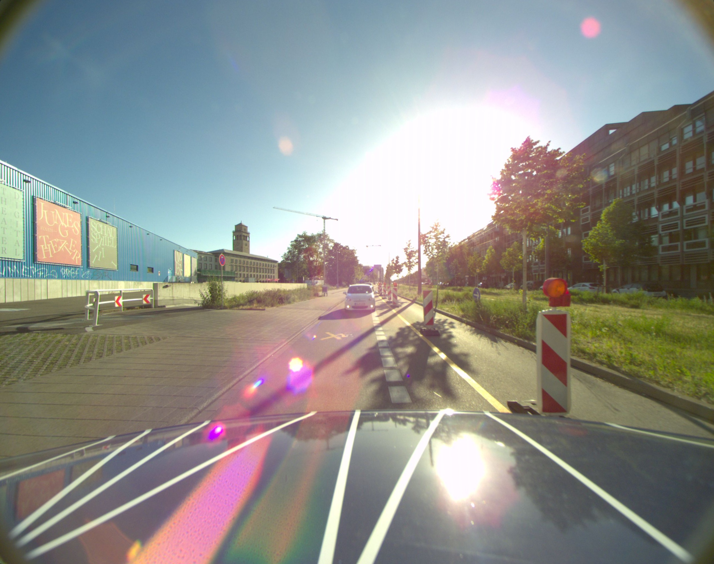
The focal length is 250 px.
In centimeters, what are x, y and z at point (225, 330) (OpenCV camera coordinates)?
(-438, 150, 828)

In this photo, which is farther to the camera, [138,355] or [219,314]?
[219,314]

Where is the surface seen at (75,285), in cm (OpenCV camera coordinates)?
(-2235, 7, 1981)

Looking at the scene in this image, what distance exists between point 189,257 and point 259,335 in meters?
52.2

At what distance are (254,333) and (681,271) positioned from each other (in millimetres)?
46242

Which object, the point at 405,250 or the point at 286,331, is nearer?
the point at 286,331

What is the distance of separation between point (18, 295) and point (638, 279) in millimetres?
61989

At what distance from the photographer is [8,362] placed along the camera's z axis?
4.79 metres

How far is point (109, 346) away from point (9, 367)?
1.57 meters

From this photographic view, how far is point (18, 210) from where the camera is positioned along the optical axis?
50.0 feet

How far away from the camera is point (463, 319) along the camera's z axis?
9615 mm

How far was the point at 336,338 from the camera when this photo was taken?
25.2ft

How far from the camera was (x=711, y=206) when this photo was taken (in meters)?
26.1

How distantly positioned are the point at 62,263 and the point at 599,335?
30.5 meters

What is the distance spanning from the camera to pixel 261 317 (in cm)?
1100

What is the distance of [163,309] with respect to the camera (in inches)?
592

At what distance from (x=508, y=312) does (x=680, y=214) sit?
128ft

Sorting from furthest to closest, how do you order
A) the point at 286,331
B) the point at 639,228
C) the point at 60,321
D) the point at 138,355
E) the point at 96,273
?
the point at 639,228 > the point at 96,273 > the point at 60,321 > the point at 286,331 > the point at 138,355

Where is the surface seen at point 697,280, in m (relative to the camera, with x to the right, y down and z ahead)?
(37.54, -0.46, 27.74)

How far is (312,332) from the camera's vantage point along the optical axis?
8.69 meters

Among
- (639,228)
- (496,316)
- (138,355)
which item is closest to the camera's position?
(138,355)

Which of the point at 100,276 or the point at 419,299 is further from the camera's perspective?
the point at 100,276

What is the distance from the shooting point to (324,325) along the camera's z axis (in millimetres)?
10083
